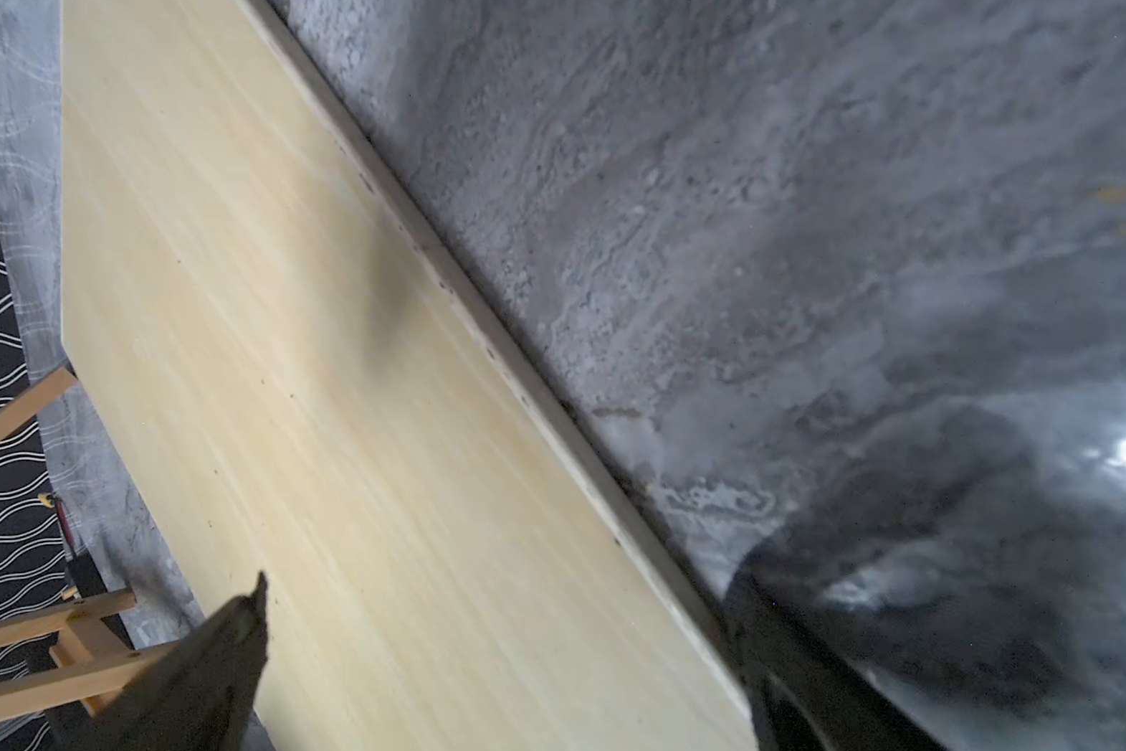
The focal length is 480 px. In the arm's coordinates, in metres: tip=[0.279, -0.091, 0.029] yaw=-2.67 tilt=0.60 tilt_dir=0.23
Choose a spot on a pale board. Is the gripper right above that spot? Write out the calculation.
Pale board: pixel (350, 446)
Spot straight below the gripper: (559, 555)
Offset right in the image ~ -0.072 m
Offset up in the image ~ 0.004 m
Image right, in the arm's axes = (cos(yaw), sin(yaw)) = (cos(-2.67), sin(-2.67)) = (-0.891, -0.454)
Image up, in the arm's axes = (-sin(yaw), cos(yaw)) = (0.454, -0.891)
Move = offset right * image right + offset up * image up = -0.072 * (-0.891, -0.454) + 0.004 * (0.454, -0.891) = (0.066, 0.029) m
Goal = tip + move = (0.279, -0.091) + (0.066, 0.029) = (0.345, -0.062) m
Distance to move = sqrt(0.066**2 + 0.029**2) = 0.072 m
Lined up (within 0.02 m)? 0.072 >= 0.02, so no
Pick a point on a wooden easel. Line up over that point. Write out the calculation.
Wooden easel: pixel (97, 665)
Spot straight below the gripper: (559, 555)
Offset right in the image ~ -0.282 m
Offset up in the image ~ -0.183 m
Image right, in the arm's axes = (cos(yaw), sin(yaw)) = (cos(-2.67), sin(-2.67)) = (-0.891, -0.454)
Image up, in the arm's axes = (-sin(yaw), cos(yaw)) = (0.454, -0.891)
Move = offset right * image right + offset up * image up = -0.282 * (-0.891, -0.454) + (-0.183) * (0.454, -0.891) = (0.168, 0.291) m
Goal = tip + move = (0.279, -0.091) + (0.168, 0.291) = (0.447, 0.200) m
Distance to move = sqrt(0.168**2 + 0.291**2) = 0.336 m
Lined up before moving (within 0.02 m)? 0.336 >= 0.02, so no
